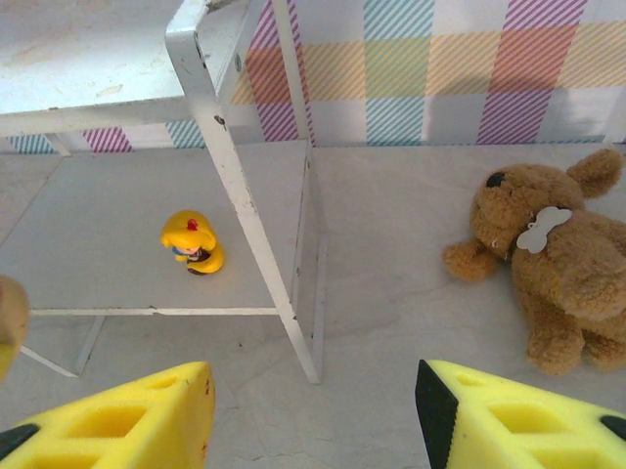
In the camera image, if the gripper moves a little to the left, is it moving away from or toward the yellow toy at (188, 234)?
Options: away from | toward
toward
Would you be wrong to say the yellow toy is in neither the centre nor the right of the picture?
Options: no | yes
no
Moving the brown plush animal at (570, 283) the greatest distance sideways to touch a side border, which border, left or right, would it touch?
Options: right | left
left
